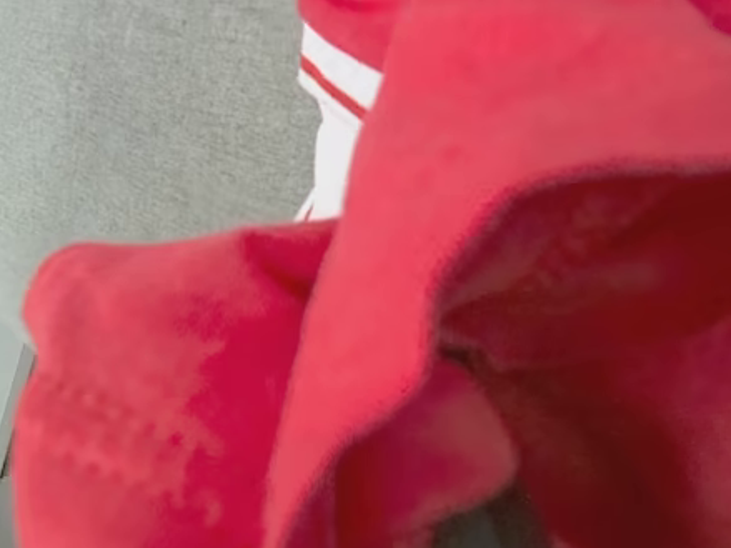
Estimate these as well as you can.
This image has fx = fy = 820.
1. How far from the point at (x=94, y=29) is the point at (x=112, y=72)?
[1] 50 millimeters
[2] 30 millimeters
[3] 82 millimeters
2
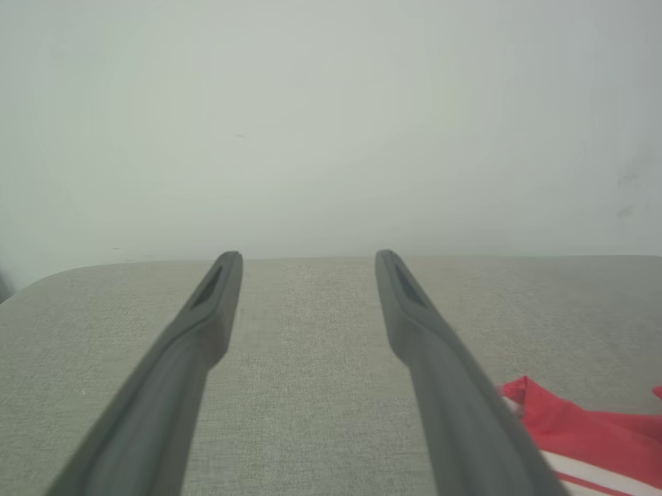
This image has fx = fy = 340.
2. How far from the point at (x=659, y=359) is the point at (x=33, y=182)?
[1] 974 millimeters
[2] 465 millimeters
1
